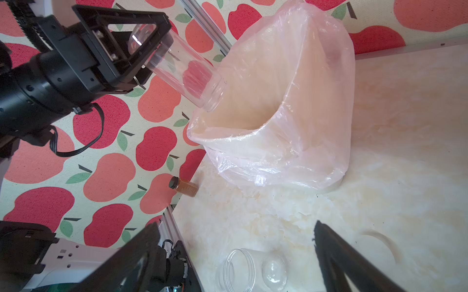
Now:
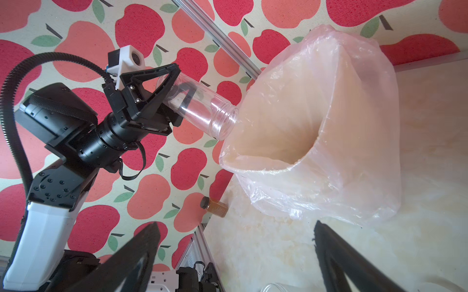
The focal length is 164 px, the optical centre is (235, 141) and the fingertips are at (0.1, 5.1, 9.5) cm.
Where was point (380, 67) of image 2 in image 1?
[342, 43]
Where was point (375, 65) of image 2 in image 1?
[338, 42]
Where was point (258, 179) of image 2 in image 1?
[226, 148]
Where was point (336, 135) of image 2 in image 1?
[299, 101]
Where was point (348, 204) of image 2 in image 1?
[306, 166]
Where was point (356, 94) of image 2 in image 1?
[320, 65]
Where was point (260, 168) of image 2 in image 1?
[227, 135]
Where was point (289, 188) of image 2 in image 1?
[254, 156]
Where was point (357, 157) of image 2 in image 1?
[317, 124]
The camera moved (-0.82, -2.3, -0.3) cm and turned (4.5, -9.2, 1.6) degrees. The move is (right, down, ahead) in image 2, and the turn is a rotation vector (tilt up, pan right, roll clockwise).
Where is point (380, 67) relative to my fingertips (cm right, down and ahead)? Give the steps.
Same point in image 1: (342, 43)
Lens distortion: small, but non-square pixels can throw off triangulation
Depth ~ 19.9 cm
Right of the camera ~ 17.6 cm
Down from the camera ~ -8.4 cm
Offset = (right, down, depth) - fingertips = (17.6, -8.4, 19.9) - (0.1, 5.1, 9.5) = (17.5, -13.5, 10.4) cm
Between the fingers? no
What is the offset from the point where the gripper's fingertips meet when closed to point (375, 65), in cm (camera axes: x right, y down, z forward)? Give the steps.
Same point in image 1: (338, 42)
Lens distortion: small
Corrected for the turn = (338, 42) rotated by (-4.5, 9.2, -1.6) degrees = (370, 45)
Shift in y = 45 - 65 = -20 px
Pixels from centre = 45 - 141 = -96 px
Depth = (focal length * move down - pixels from centre * move ahead) / shift = (164 * (-2.3) - (-96) * (-0.3)) / (-20) = (-377.2 - 28.8) / (-20) = -406 / (-20) = 20.3 cm
Right of the camera ~ 17.4 cm
Down from the camera ~ -8.8 cm
Offset = (right, down, depth) - fingertips = (17.4, -8.8, 20.3) - (0.1, 5.1, 9.5) = (17.3, -13.9, 10.8) cm
Between the fingers? no
